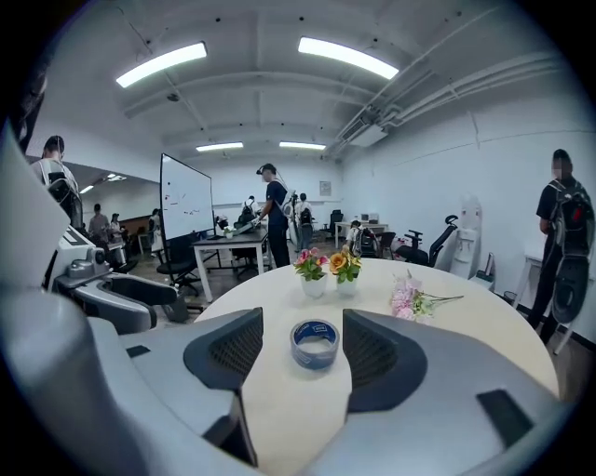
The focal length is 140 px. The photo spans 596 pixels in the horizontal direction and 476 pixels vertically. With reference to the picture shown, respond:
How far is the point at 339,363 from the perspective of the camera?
21.0 centimetres

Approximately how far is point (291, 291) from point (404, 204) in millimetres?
3335

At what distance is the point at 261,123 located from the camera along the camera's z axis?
9.806ft

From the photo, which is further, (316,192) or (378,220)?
(316,192)

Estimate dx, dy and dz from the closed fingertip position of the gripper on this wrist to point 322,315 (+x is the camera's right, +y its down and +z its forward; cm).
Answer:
(6.5, 14.4, 24.8)

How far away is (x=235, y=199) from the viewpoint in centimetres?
451.6

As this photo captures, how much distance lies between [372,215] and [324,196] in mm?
2249

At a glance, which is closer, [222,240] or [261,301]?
[261,301]

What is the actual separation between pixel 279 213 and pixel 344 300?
63.18 inches

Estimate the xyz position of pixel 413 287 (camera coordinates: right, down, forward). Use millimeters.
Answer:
(297, 119, 305)

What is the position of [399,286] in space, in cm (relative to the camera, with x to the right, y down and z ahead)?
(28.1, 12.5, 34.4)

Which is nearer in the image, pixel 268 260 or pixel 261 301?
pixel 261 301

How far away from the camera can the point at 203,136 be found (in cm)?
305.7

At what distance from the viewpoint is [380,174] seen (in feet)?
10.68

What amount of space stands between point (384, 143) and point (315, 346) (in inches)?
172.92

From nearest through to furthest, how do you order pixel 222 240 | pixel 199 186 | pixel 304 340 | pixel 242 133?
pixel 304 340, pixel 222 240, pixel 199 186, pixel 242 133

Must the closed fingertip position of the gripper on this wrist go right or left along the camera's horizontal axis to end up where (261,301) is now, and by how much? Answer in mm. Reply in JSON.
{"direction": "left", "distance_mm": 121}

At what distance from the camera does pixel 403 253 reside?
6.393ft

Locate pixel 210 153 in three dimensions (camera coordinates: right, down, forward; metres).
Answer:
(-3.159, -3.126, 3.982)

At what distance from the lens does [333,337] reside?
0.24 metres

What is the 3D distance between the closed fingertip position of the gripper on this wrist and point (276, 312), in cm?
31.0

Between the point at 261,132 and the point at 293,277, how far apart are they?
4407 millimetres

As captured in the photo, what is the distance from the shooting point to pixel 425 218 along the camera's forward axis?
2.19 metres

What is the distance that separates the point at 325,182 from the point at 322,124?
2.19 m

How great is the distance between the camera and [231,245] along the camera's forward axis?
4.661 ft

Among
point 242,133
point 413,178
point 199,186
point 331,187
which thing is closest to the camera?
point 199,186

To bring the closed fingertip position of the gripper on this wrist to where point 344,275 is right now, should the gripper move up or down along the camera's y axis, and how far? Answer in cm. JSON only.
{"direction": "down", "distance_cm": 4.3}
